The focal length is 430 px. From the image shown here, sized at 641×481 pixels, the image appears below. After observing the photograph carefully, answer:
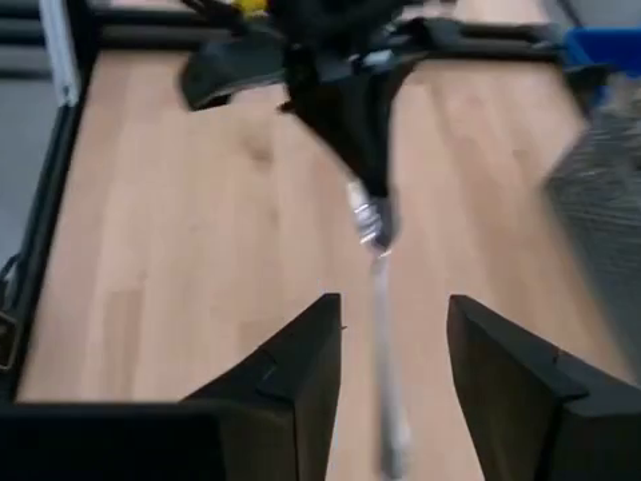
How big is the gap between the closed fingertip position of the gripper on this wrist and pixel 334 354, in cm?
2.9

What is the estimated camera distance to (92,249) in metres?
0.480

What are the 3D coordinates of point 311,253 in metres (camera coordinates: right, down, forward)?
(-0.009, 0.014, 0.492)

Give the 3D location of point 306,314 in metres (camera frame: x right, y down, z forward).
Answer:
(-0.003, 0.015, 0.091)

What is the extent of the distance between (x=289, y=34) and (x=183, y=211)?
1.029 feet

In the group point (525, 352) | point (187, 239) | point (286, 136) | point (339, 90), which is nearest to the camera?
point (525, 352)

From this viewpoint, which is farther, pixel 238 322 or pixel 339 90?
pixel 238 322

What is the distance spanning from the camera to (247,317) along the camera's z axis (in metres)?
0.452

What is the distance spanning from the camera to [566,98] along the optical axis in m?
0.660

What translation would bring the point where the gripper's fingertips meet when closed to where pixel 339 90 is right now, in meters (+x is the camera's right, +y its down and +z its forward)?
(-0.009, -0.103, 0.138)

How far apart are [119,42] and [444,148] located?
0.484 metres

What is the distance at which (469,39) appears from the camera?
2.274 feet

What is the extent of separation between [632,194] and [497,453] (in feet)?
1.565

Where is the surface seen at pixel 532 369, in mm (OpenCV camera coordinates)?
(33, 20, 64)

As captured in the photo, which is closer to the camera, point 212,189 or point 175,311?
point 175,311

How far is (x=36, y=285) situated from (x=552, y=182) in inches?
24.32

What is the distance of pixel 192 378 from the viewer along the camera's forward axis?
42.0cm

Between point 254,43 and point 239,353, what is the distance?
0.995 feet

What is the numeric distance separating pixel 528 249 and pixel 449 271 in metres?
0.112

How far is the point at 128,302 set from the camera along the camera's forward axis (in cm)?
45.3

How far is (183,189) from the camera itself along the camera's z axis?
52.6 cm

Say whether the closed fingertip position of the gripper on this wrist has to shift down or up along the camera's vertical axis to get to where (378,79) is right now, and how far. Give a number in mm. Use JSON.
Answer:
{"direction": "up", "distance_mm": 116}

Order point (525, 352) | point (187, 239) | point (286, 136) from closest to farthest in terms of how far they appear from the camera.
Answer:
point (525, 352) → point (187, 239) → point (286, 136)

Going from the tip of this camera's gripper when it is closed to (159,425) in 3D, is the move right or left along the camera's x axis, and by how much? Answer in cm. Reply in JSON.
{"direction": "left", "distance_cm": 3.3}

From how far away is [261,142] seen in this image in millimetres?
569

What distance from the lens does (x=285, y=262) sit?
48.5cm

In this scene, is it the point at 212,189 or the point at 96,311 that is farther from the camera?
the point at 212,189
